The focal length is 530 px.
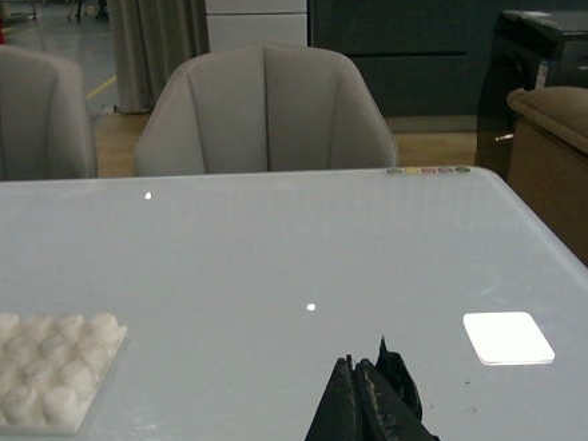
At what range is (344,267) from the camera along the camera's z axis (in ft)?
2.093

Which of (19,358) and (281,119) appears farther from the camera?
(281,119)

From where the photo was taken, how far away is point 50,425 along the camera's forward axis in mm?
403

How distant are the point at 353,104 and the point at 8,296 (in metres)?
0.657

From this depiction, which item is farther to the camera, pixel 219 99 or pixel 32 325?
pixel 219 99

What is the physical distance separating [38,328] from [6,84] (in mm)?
719

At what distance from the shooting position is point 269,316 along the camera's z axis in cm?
55.1

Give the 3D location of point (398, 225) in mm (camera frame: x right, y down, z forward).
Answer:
(144, 7, 733)

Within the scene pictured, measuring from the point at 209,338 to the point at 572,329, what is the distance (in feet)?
1.186

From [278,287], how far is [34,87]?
2.295ft

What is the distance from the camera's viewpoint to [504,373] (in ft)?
1.547

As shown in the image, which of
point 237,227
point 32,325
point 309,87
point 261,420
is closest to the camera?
point 261,420

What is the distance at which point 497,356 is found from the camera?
19.35 inches

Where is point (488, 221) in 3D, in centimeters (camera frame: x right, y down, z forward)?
(27.0, 0.1, 74.0)

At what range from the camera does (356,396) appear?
85mm

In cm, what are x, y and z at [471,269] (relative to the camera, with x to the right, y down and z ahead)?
(21.0, 5.8, 63.0)

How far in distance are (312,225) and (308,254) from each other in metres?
0.080

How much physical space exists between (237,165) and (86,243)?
1.354ft

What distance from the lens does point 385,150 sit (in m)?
0.955

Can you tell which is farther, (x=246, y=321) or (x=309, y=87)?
(x=309, y=87)

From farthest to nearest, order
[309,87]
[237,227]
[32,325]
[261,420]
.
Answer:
[309,87] > [237,227] > [32,325] > [261,420]

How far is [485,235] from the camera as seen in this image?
701 millimetres

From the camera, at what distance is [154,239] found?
0.709m
